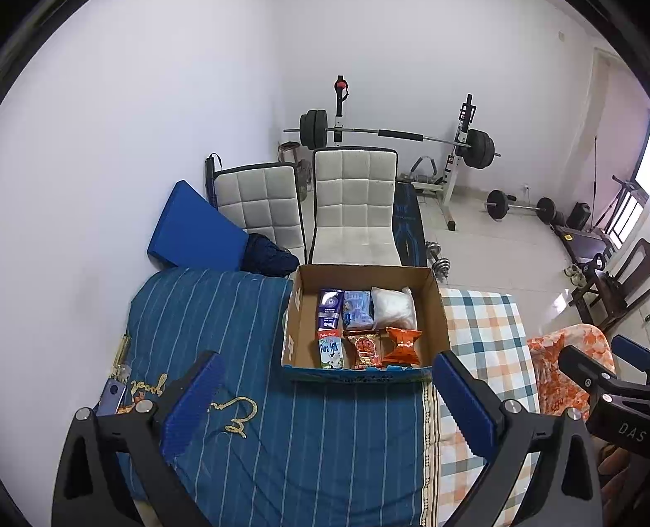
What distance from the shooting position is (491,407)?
6.5 centimetres

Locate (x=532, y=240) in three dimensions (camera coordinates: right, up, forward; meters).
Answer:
(2.048, 0.263, 1.907)

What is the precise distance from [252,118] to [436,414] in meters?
1.673

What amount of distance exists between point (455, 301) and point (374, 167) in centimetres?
74.5

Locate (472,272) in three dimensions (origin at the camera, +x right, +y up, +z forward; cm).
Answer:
(107.4, -5.3, 163.9)

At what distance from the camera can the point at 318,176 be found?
1.157 metres

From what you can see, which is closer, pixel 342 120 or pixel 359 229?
pixel 359 229

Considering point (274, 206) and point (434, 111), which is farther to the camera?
point (434, 111)

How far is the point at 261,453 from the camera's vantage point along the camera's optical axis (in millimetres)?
413

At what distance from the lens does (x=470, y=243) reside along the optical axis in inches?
72.70

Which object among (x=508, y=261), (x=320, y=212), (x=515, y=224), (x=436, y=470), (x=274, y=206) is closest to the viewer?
(x=436, y=470)

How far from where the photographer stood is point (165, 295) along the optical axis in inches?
24.83

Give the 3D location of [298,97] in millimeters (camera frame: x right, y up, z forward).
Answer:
(-220, 1393, 1800)

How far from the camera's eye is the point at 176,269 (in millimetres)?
730

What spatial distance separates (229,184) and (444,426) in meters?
1.148

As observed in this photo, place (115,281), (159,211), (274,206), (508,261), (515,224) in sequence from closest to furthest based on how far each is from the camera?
(115,281)
(159,211)
(274,206)
(508,261)
(515,224)

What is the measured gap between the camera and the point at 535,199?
2118 millimetres

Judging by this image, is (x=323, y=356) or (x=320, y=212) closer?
(x=323, y=356)

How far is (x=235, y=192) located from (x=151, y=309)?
2.108 feet

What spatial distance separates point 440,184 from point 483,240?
65.8 cm

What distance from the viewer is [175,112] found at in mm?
685

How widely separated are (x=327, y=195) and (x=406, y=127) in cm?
127.6

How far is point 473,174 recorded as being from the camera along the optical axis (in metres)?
2.123
